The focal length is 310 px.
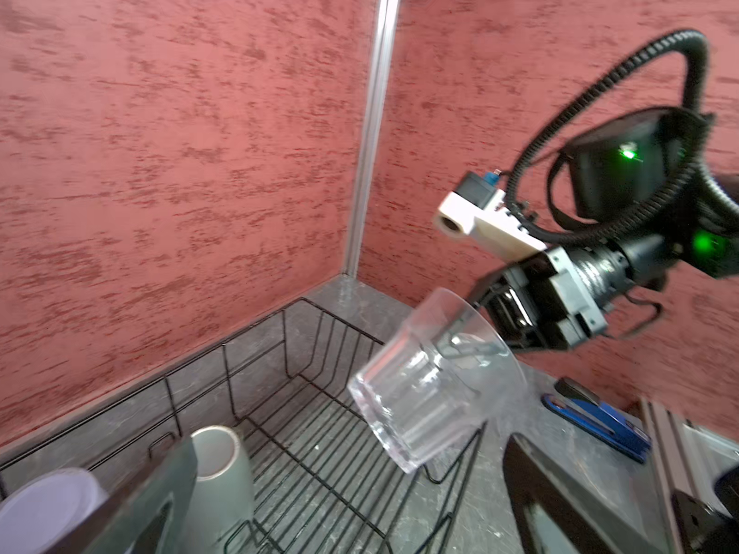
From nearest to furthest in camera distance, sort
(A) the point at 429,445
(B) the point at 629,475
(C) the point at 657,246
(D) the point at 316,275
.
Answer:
(A) the point at 429,445
(C) the point at 657,246
(B) the point at 629,475
(D) the point at 316,275

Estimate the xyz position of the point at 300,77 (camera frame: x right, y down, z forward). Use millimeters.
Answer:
(-129, -347, 567)

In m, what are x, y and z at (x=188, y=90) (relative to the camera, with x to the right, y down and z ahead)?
(-0.249, -0.240, 0.408)

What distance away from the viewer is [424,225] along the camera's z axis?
2.686ft

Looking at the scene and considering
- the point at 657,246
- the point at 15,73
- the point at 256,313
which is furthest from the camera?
the point at 256,313

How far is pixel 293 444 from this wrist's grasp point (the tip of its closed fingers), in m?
0.396

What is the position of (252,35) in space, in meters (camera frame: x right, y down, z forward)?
(-0.180, -0.345, 0.460)

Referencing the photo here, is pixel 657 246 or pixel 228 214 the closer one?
pixel 657 246

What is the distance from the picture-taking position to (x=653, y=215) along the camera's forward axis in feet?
0.836

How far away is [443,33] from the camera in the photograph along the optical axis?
0.673 m

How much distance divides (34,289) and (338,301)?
54.3 cm

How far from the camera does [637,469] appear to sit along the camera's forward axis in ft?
1.723

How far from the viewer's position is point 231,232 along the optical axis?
0.554 metres

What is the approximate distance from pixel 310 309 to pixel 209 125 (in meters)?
0.410

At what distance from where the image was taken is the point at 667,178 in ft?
0.759

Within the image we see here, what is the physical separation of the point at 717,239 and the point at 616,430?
0.444m

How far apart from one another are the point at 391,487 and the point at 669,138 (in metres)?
0.437

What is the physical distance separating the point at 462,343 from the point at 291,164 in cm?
54.8

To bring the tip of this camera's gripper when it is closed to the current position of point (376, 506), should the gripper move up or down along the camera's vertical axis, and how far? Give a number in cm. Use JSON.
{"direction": "down", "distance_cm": 21.9}

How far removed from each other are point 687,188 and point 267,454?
0.497m

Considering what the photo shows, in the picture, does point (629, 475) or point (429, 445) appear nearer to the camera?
point (429, 445)

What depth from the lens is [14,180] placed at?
29.6cm

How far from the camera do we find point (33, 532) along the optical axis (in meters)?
0.183

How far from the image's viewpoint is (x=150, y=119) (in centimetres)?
38.1

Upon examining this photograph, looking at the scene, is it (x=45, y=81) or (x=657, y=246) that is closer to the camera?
(x=657, y=246)

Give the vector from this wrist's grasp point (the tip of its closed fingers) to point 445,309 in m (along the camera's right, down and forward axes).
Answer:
(0.054, -0.031, 0.106)

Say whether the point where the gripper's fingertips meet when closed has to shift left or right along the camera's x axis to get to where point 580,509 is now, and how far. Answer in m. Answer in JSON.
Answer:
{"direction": "right", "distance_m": 0.051}
